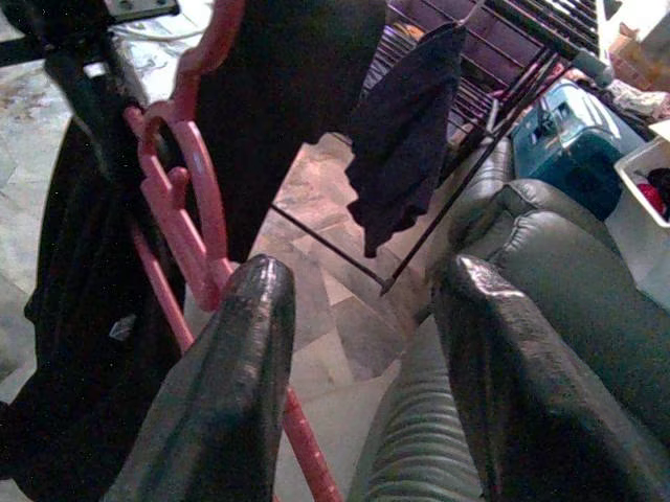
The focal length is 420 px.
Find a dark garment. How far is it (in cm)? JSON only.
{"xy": [399, 124], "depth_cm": 62.5}
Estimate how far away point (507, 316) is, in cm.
7.0
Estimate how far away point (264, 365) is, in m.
0.06
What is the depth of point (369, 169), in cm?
68.5
